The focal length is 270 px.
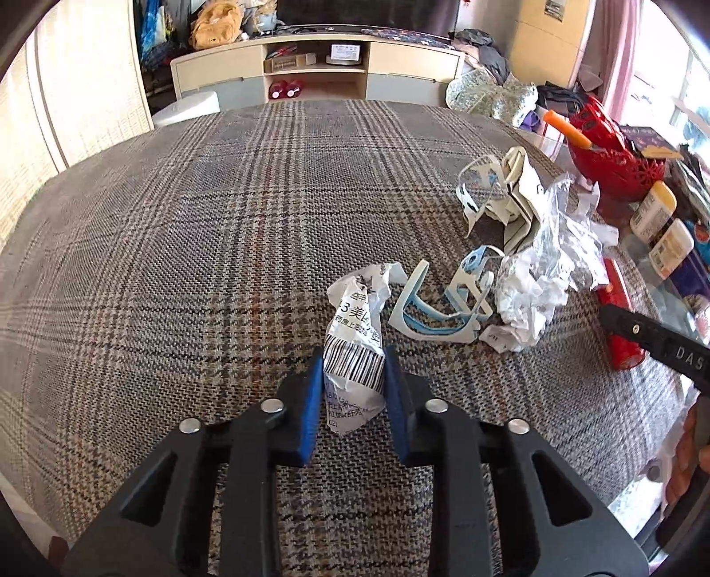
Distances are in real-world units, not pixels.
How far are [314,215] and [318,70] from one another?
1319 millimetres

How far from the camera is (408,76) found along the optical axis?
3.424ft

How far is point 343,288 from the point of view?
12.9 centimetres

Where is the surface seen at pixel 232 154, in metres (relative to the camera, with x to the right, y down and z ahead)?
(-0.124, -0.132, 0.233)

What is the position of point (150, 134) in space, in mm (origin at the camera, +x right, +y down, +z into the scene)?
(-325, -239, 289)

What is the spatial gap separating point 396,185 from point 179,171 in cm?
21.4

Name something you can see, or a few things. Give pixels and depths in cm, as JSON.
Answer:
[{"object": "barcode", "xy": [355, 342], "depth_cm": 10.9}, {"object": "plaid cloth", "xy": [178, 266], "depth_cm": 15.0}, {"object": "TV cabinet", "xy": [311, 67], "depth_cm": 104.2}]

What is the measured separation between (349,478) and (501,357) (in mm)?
100

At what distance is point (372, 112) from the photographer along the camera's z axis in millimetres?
316

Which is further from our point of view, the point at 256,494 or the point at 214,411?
the point at 214,411

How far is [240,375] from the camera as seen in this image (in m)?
0.117

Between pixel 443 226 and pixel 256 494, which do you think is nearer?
pixel 256 494

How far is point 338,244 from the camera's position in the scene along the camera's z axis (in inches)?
6.63

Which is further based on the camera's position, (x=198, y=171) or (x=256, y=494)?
(x=198, y=171)

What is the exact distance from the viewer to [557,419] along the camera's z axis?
109 mm

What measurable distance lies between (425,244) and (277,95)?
56.42 inches

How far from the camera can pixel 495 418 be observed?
0.112 metres

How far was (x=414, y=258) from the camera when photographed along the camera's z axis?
0.167 metres
